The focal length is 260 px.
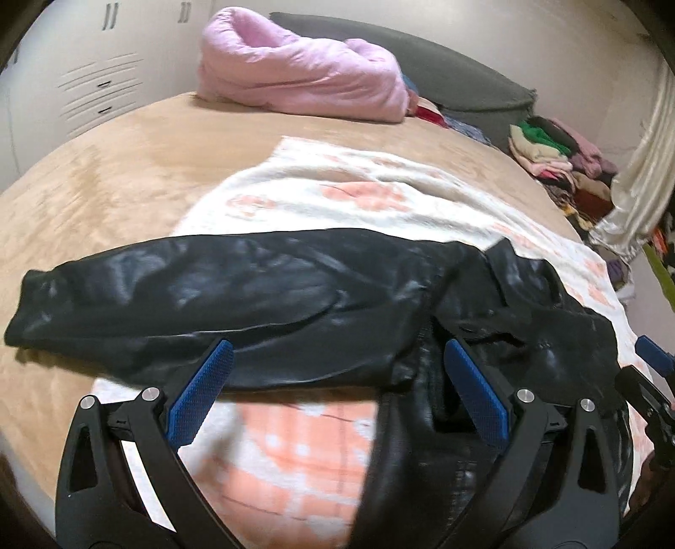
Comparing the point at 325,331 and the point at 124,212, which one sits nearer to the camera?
the point at 325,331

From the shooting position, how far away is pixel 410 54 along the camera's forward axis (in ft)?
4.302

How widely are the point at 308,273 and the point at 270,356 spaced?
86 millimetres

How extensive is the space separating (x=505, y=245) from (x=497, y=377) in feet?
1.116

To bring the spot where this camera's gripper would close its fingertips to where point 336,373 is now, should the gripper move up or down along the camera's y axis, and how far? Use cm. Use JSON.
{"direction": "down", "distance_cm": 3.2}

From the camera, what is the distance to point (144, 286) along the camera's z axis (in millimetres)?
173

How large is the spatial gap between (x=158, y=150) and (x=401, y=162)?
52.0 centimetres

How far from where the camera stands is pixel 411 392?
0.174 m

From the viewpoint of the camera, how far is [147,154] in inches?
15.30

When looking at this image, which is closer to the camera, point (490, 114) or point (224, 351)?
point (224, 351)

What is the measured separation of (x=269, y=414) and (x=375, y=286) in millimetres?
138

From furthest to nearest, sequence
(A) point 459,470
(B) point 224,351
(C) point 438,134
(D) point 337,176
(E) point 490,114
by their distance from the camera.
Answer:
(E) point 490,114 > (C) point 438,134 > (D) point 337,176 > (A) point 459,470 > (B) point 224,351

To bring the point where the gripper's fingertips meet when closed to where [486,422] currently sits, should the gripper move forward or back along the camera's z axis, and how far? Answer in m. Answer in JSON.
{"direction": "back", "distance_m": 0.066}

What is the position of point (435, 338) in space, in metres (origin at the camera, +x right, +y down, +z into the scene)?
(0.082, 0.057, 0.200)

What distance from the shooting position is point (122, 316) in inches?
5.74

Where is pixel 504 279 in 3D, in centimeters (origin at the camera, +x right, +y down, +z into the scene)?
(22.2, 1.3, 29.2)

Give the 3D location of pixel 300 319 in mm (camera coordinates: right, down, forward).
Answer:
(-27, 37, 190)

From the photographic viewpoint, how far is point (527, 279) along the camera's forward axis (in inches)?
13.05

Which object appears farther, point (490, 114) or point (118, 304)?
point (490, 114)

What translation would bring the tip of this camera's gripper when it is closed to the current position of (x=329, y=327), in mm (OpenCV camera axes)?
(-5, 8, 57)

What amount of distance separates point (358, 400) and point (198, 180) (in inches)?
14.43

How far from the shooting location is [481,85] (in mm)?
1298

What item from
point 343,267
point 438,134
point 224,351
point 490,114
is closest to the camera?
point 224,351

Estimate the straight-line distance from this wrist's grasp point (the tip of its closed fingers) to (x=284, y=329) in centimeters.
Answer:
6.3

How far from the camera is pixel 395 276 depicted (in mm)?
238

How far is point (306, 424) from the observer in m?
0.152
